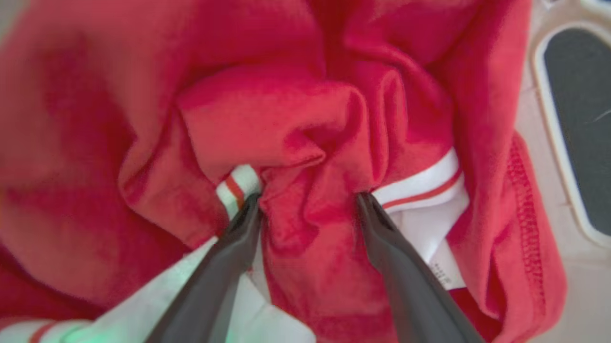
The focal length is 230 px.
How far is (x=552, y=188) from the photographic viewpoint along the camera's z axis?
0.10m

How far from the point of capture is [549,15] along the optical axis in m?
0.08

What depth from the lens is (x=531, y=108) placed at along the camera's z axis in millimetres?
100

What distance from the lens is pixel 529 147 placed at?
105 mm

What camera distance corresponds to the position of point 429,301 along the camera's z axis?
0.06m

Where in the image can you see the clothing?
(286, 119)
